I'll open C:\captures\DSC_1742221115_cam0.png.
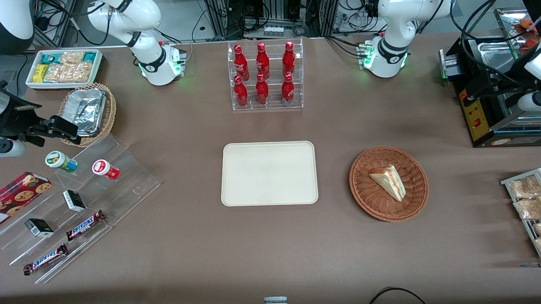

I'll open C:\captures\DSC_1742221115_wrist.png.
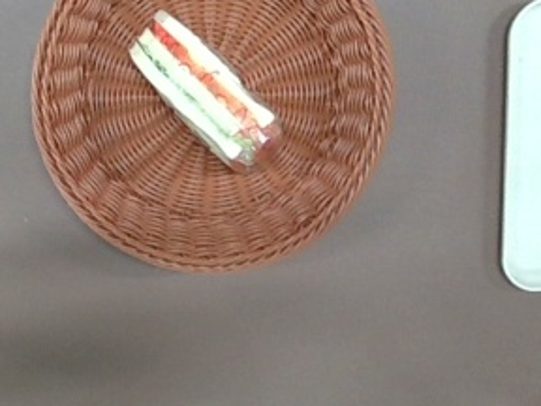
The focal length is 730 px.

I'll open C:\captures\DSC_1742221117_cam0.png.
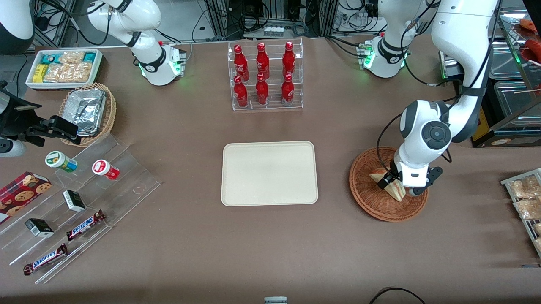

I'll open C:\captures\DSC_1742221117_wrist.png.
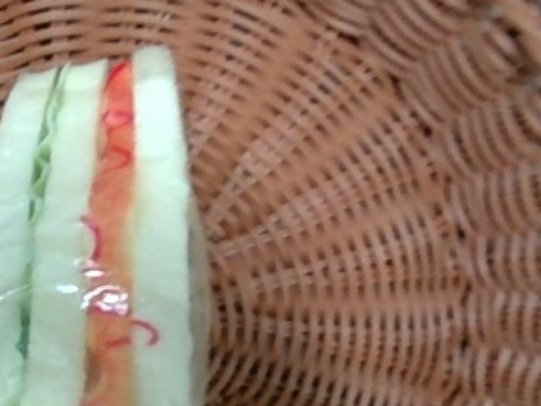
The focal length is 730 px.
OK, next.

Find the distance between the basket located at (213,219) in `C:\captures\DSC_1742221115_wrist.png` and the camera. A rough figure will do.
Approximately 645 millimeters

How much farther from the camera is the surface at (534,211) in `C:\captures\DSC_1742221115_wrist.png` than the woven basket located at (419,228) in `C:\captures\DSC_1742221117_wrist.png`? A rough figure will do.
470 millimeters

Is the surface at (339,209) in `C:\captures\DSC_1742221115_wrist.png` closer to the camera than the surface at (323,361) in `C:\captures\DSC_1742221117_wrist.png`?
No

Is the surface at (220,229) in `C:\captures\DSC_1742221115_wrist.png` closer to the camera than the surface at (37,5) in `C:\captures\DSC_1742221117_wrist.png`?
No

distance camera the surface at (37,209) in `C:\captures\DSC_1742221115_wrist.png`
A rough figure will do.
Approximately 636 millimeters

